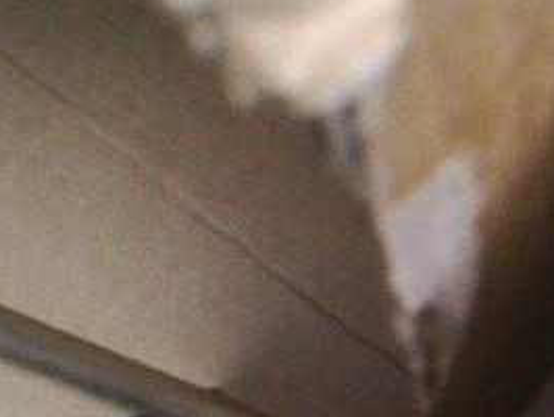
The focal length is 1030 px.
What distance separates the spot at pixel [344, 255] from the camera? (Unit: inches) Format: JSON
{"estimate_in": 9.6}
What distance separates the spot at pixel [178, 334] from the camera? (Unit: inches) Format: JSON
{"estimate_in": 10.0}
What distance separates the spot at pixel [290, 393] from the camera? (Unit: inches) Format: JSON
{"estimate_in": 9.4}
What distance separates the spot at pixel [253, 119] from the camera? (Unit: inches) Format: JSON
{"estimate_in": 10.4}
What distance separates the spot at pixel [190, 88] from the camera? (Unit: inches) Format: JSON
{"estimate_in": 10.8}
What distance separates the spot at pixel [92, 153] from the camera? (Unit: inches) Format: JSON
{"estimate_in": 10.9}
